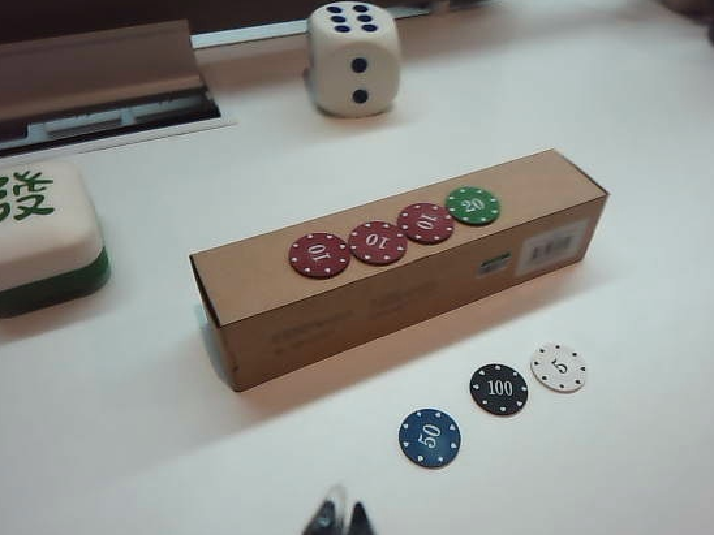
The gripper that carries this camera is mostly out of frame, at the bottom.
[request] Is the cardboard box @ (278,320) less than 10cm away from the gripper tips or not?
[reply] no
[request] how far is the hand from the chip @ (429,432) at the finger tips
Tell me briefly.
[reply] Estimated at 28.7cm.
